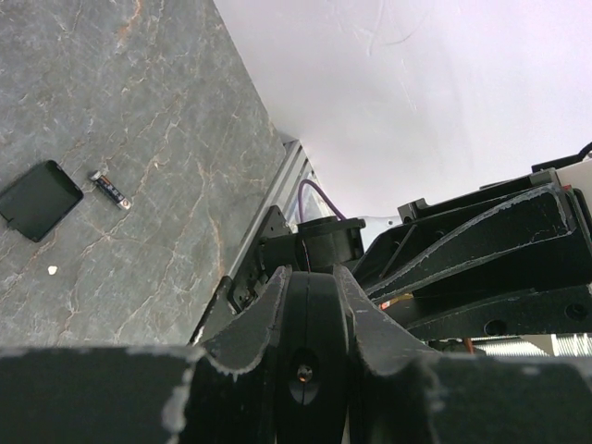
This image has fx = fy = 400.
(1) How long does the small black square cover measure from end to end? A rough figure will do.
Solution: 6 centimetres
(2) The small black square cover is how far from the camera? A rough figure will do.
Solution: 30 centimetres
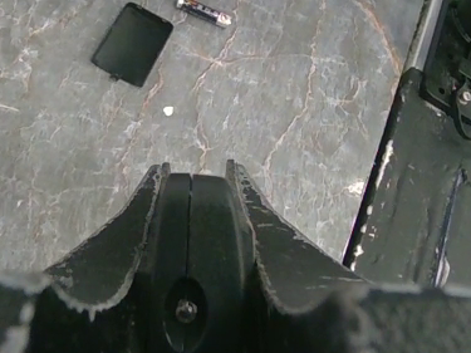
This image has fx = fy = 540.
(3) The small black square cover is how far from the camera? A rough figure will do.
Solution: 38 centimetres
